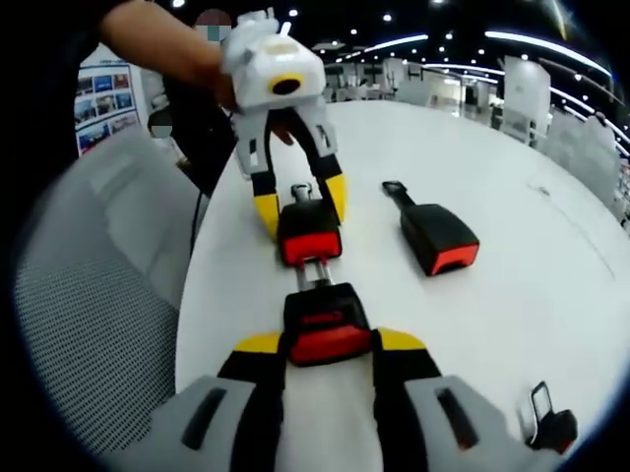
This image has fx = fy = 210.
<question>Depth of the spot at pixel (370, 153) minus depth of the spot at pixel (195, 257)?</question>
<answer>The range offset of the spot at pixel (370, 153) beyond the spot at pixel (195, 257) is 16.2 cm.</answer>
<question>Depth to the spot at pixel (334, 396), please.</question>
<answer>The distance from the camera to the spot at pixel (334, 396) is 9.6 cm.</answer>
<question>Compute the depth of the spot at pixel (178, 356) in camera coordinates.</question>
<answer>The scene depth at the spot at pixel (178, 356) is 11.6 cm.</answer>
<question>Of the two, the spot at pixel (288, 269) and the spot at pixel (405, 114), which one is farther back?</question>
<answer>In this photo, of the spot at pixel (288, 269) and the spot at pixel (405, 114), the more distant one is the spot at pixel (405, 114).</answer>
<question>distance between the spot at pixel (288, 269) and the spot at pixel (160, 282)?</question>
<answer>The estimated distance from the spot at pixel (160, 282) to the spot at pixel (288, 269) is 14.6 cm.</answer>
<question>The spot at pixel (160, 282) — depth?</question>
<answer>In this image, the depth of the spot at pixel (160, 282) is roughly 17.2 cm.</answer>
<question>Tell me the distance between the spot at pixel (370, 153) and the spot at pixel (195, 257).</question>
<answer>The distance of the spot at pixel (370, 153) from the spot at pixel (195, 257) is about 33.8 cm.</answer>
